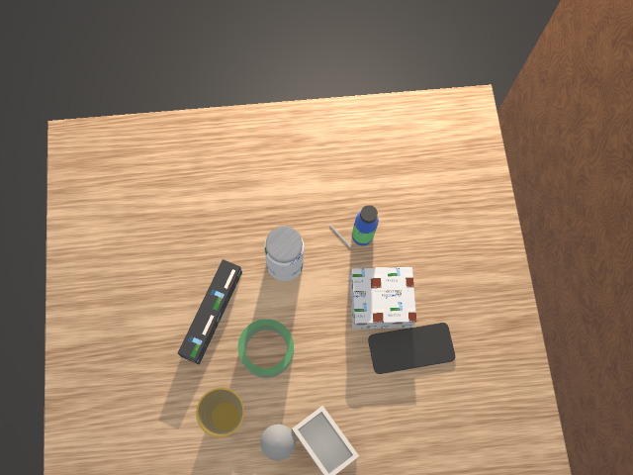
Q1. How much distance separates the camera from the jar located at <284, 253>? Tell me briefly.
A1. The depth is 1.23 m.

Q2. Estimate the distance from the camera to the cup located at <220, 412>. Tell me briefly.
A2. 1.27 m.

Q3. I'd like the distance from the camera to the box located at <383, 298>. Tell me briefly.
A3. 1.29 m from the camera.

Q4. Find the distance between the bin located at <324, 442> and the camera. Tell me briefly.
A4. Its depth is about 1.26 m.

